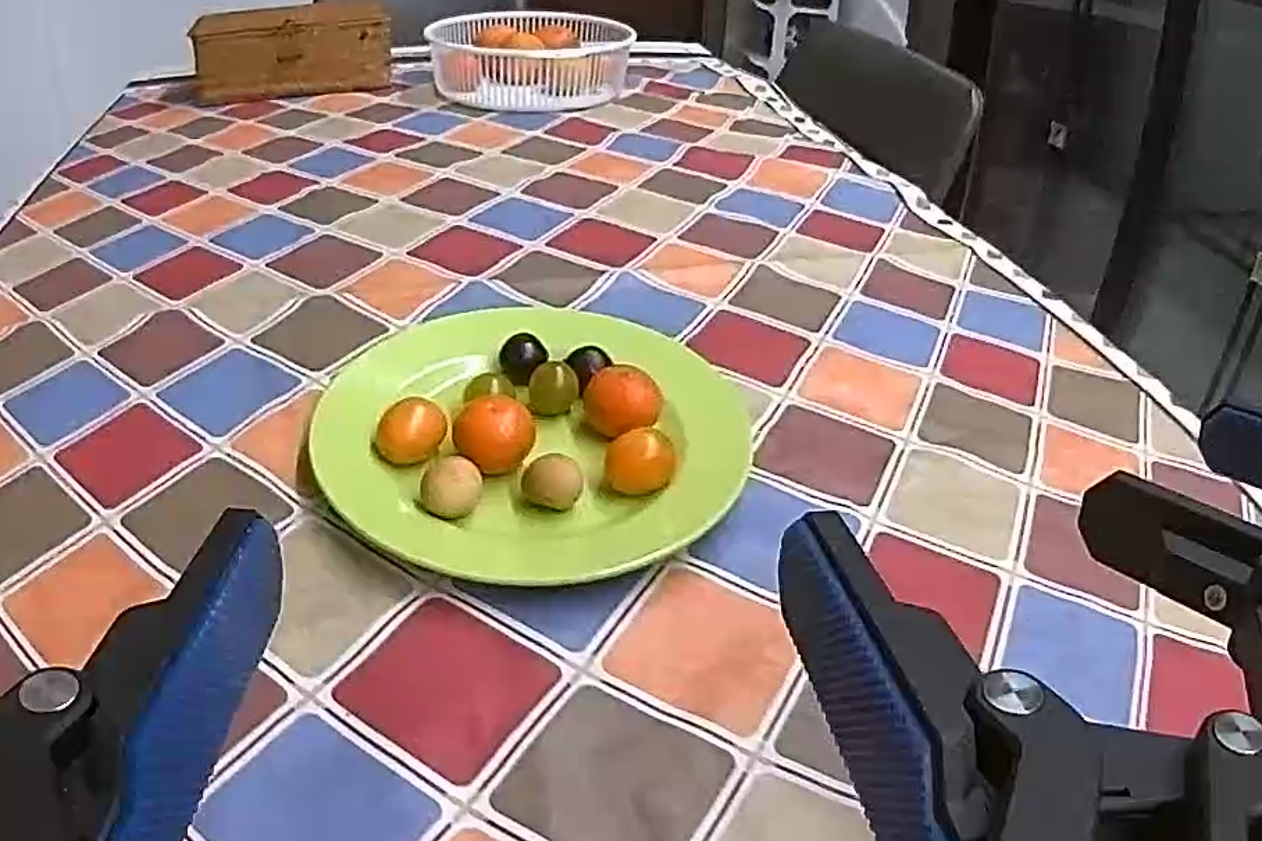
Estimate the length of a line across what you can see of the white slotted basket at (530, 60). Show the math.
Real size ≈ 23.4 cm
Opposite edges: (431, 61), (628, 61)
Apparent size = 628 − 431 = 197 px
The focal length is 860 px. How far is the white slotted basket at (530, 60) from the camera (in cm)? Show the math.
Depth = focal length × real size / apparent size = 860 × 23.4 / 197 = 102.2 cm
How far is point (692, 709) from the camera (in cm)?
29.6
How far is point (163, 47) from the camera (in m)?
1.912
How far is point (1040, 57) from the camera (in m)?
1.637
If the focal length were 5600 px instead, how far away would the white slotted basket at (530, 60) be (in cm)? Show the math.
Depth = focal length × real size / apparent size = 5600 × 23.4 / 197 = 665.2 cm
